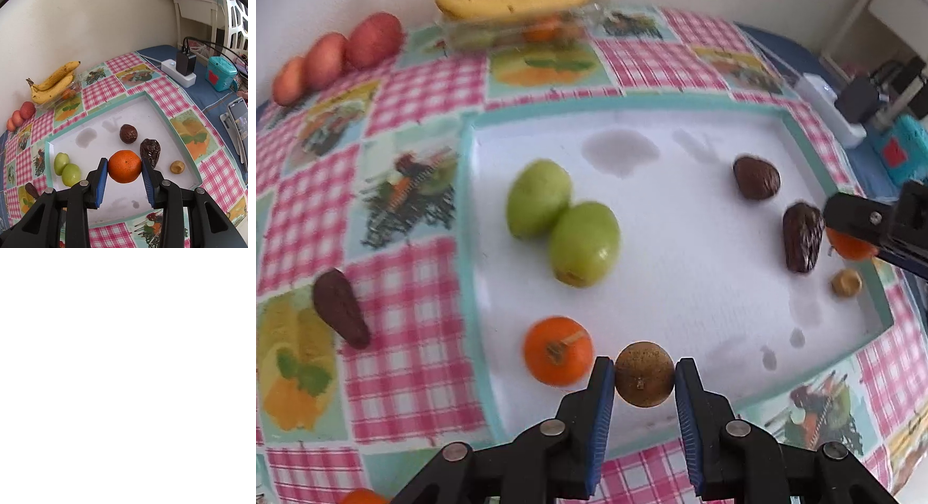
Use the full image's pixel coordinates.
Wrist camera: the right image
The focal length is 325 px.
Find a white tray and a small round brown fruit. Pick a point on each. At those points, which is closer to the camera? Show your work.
White tray: at (688, 279), depth ≈ 20.5 cm
Small round brown fruit: at (644, 374), depth ≈ 11.7 cm
Depths: 11.7 < 20.5
Closer: small round brown fruit
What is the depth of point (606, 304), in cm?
18.7
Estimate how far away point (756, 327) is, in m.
0.20
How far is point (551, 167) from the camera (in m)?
0.17
